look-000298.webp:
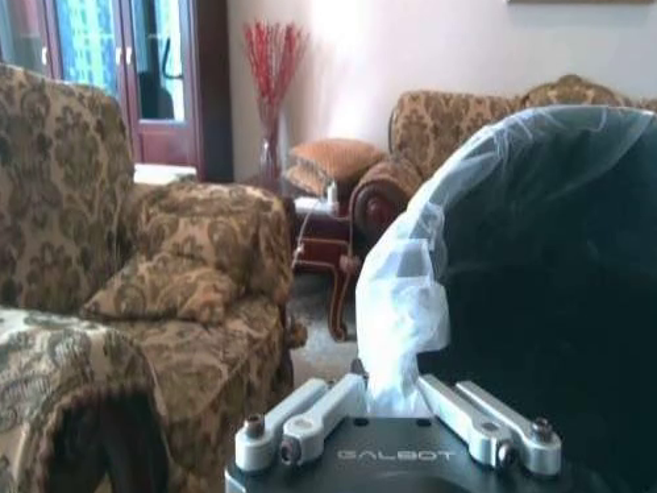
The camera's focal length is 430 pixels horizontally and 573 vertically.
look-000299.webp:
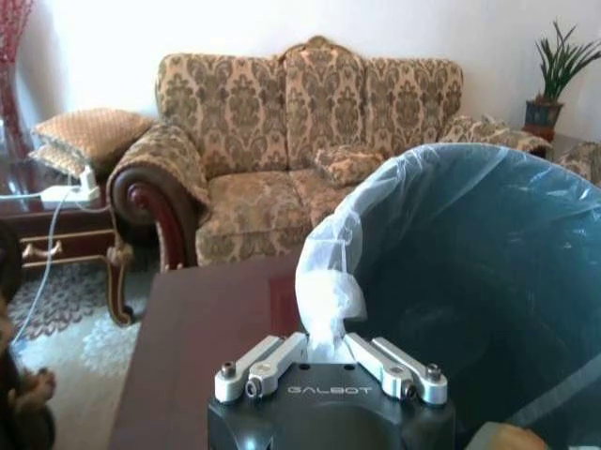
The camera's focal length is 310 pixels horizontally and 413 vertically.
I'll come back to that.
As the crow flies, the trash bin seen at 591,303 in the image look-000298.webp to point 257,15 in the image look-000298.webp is 115 inches.
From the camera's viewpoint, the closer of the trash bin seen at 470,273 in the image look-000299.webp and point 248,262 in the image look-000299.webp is the trash bin seen at 470,273 in the image look-000299.webp.
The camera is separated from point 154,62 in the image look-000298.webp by 106 inches.
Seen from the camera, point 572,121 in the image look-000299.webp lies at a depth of 115 inches.
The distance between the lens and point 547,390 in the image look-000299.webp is 10 inches.
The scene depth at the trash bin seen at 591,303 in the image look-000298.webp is 10 inches.
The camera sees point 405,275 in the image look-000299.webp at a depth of 10 inches.
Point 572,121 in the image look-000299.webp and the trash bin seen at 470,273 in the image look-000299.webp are 146 inches apart.
